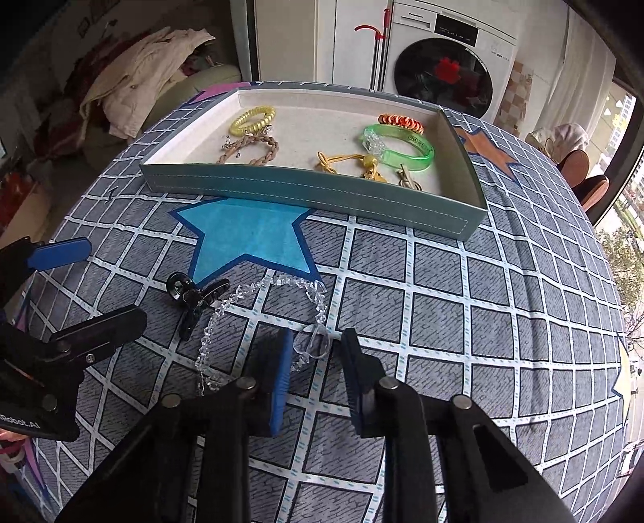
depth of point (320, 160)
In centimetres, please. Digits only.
19.5

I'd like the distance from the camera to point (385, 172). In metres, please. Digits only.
0.202

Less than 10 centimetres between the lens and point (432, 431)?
yes

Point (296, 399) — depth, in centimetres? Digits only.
11.3

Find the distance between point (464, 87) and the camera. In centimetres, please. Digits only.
75.0

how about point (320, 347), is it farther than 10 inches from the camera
no

